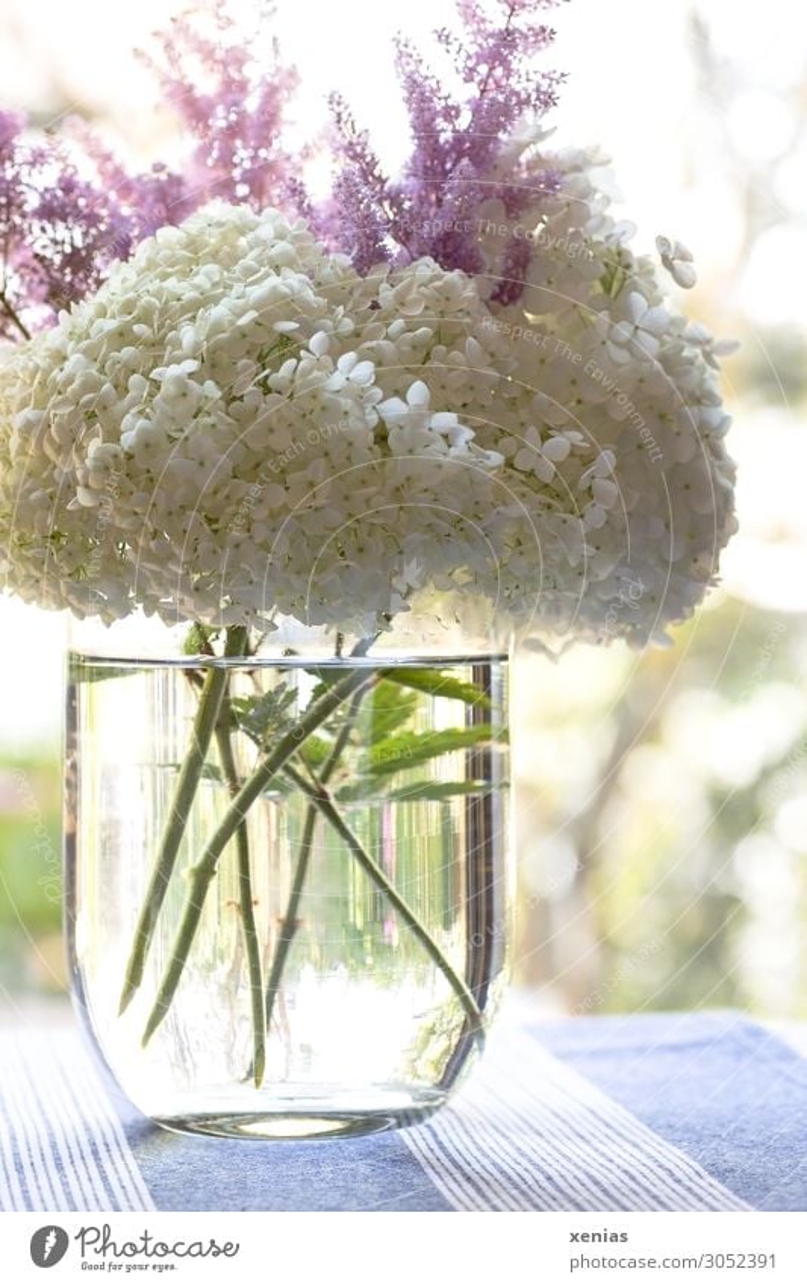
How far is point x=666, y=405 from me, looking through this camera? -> 81.1 centimeters.
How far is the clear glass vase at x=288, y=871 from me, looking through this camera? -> 81.3 centimeters.
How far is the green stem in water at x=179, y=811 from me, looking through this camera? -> 82.3 centimeters.
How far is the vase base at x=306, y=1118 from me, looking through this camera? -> 82.1 centimeters.
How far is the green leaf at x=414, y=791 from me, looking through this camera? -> 82.6 centimeters.
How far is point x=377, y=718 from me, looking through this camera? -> 82.0 centimeters.
